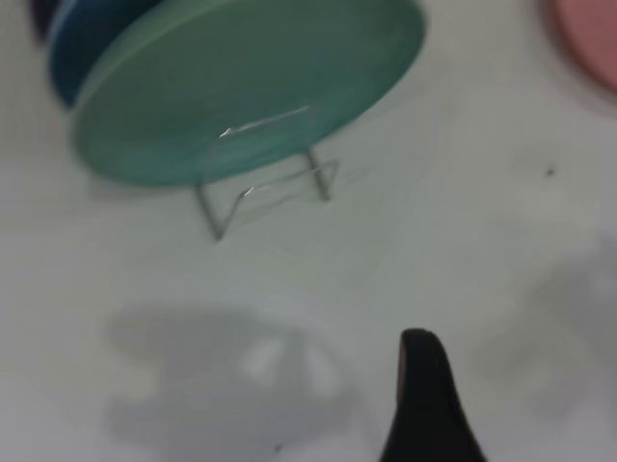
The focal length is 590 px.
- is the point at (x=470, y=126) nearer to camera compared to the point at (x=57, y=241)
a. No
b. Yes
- a
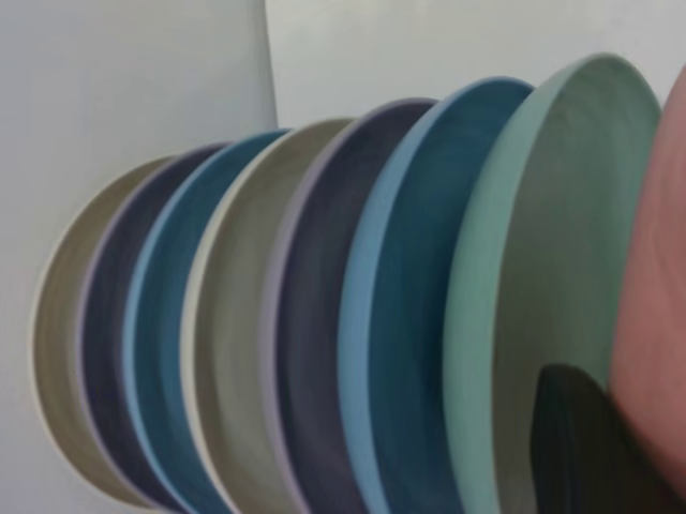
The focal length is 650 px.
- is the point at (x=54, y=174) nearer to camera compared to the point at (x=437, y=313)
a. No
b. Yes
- a
